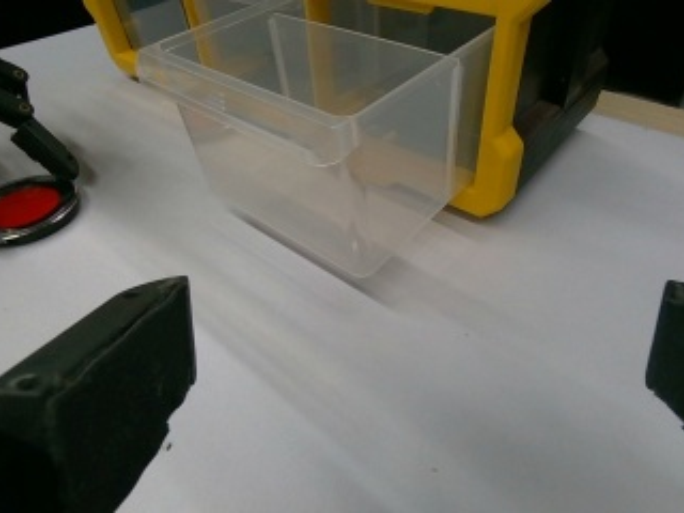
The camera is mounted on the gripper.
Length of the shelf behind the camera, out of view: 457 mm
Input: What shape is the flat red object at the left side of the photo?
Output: It is round, like a disc.
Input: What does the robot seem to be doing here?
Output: It seems to be opening or closing a clear plastic drawer in a yellow and black cabinet.
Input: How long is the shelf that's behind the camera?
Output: 457 mm
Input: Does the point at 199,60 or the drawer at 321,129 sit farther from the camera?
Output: The point at 199,60.
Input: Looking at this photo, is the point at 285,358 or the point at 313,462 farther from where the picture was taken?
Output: The point at 285,358.
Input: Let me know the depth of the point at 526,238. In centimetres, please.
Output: Approximately 25 cm.
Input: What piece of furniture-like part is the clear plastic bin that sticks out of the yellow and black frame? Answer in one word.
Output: Drawer
